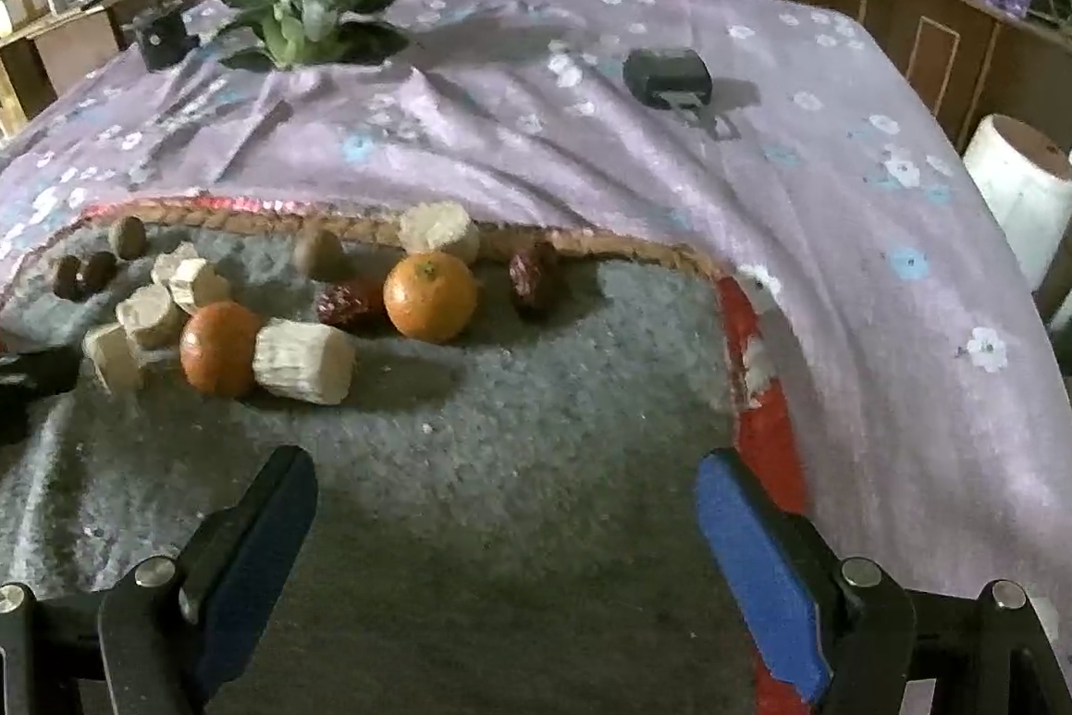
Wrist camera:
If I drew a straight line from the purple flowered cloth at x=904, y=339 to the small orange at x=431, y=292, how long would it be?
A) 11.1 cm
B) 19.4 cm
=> B
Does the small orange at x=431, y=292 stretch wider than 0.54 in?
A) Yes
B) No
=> A
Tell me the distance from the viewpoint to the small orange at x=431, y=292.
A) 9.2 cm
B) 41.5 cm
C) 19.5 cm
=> C
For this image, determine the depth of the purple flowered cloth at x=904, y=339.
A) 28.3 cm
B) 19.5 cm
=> B
